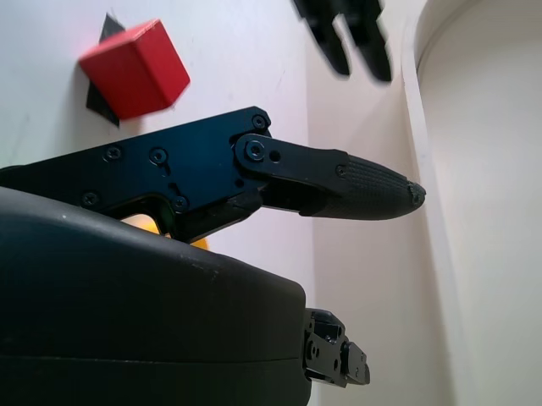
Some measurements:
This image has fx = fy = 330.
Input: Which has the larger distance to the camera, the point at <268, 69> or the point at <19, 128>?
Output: The point at <268, 69>.
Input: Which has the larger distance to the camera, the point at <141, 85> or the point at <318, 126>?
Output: The point at <318, 126>.
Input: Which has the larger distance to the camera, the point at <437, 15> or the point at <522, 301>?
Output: The point at <437, 15>.
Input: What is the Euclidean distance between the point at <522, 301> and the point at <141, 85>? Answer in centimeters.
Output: 77.2cm.
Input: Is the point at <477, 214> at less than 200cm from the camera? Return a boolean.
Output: True
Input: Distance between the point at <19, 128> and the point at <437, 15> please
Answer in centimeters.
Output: 98.4cm.
